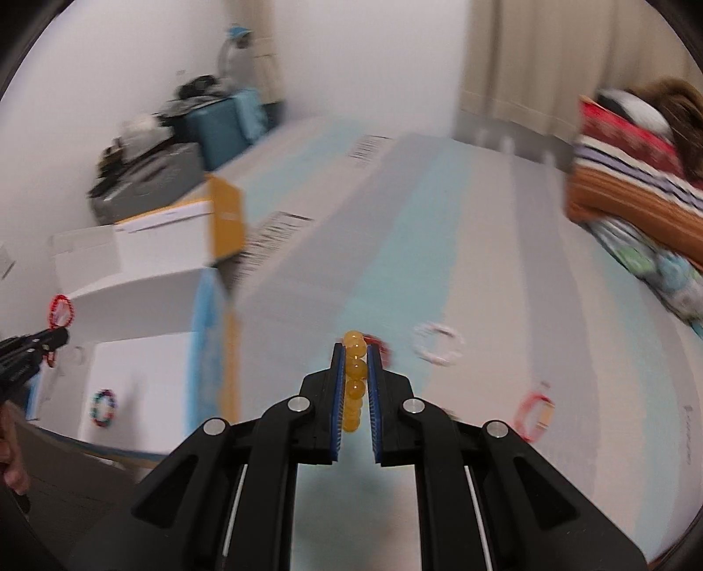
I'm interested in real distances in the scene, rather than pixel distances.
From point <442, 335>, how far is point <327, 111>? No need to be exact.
116 centimeters or so.
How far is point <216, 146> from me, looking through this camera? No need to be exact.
The depth is 87 centimeters.
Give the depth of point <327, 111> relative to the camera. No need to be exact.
That's 107 centimeters.
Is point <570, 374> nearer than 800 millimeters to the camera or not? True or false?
True
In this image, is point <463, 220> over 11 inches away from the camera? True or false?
True
